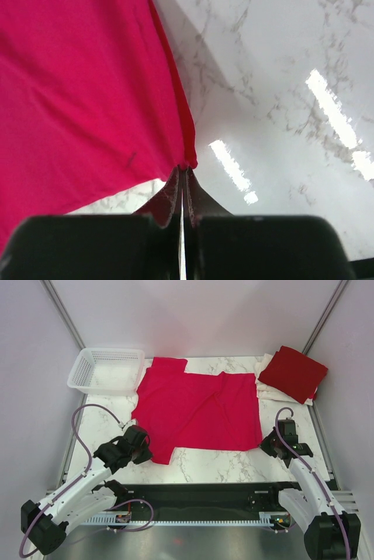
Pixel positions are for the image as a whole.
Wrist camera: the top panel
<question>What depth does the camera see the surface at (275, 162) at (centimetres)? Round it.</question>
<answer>The surface at (275, 162) sits about 18 cm away.</answer>
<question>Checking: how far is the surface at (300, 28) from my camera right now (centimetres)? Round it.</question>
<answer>The camera is 14 cm from the surface at (300, 28).</answer>
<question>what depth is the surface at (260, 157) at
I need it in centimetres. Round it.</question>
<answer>Approximately 18 cm.</answer>
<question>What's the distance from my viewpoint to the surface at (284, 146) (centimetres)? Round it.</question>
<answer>Roughly 17 cm.</answer>
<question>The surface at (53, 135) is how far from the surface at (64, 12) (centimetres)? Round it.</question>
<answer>They're about 13 cm apart.</answer>
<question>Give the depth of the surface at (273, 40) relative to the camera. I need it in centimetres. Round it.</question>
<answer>15 cm.</answer>
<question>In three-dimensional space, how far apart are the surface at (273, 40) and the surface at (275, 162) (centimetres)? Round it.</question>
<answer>I get 9 cm.</answer>
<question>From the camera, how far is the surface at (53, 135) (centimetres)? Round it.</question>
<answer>About 26 cm.</answer>
